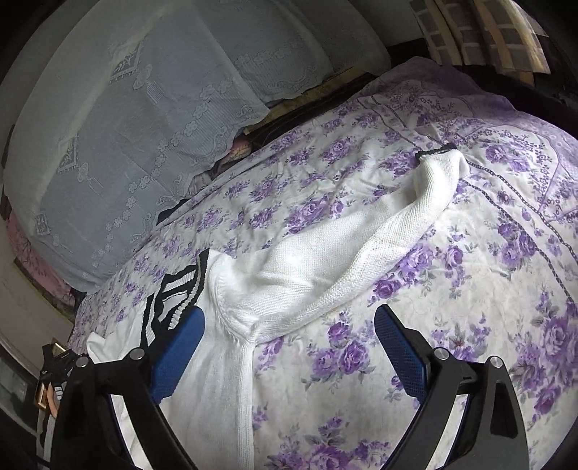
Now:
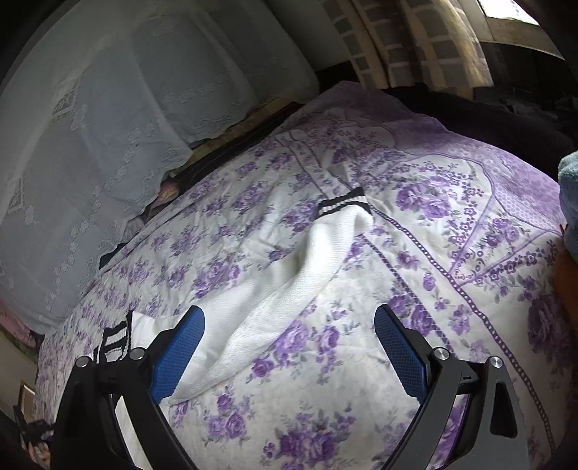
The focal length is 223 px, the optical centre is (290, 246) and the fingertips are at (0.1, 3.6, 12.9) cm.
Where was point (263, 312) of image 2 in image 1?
[394, 226]
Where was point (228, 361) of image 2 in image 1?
[355, 277]
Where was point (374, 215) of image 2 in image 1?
[469, 166]
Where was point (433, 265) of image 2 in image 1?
[525, 204]
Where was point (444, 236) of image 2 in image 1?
[530, 185]
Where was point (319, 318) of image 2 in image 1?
[441, 240]
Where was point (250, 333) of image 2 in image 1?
[381, 246]
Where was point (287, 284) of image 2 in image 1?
[408, 210]
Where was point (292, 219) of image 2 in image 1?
[391, 165]
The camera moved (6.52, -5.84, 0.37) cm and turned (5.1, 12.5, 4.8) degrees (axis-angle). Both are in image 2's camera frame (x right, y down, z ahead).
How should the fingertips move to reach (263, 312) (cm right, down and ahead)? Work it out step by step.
Match in image 1: (394, 226)
Lens distortion: too large to triangulate
Depth by eye ≈ 17.2 cm
Right of the camera ≈ -2.2 cm
Down from the camera ≈ 5.3 cm
Offset = (right, down, depth) - fingertips = (-2.2, 5.3, 17.2) - (0.1, 3.6, 12.9) = (-2.3, 1.7, 4.3) cm
Between the fingers? no
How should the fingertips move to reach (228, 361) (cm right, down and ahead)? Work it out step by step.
Match in image 1: (355, 277)
Lens distortion: too large to triangulate
Depth by eye ≈ 15.7 cm
Right of the camera ≈ -5.0 cm
Down from the camera ≈ 9.3 cm
Offset = (right, down, depth) - fingertips = (-5.0, 9.3, 15.7) - (0.1, 3.6, 12.9) = (-5.1, 5.7, 2.8) cm
Between the fingers? no
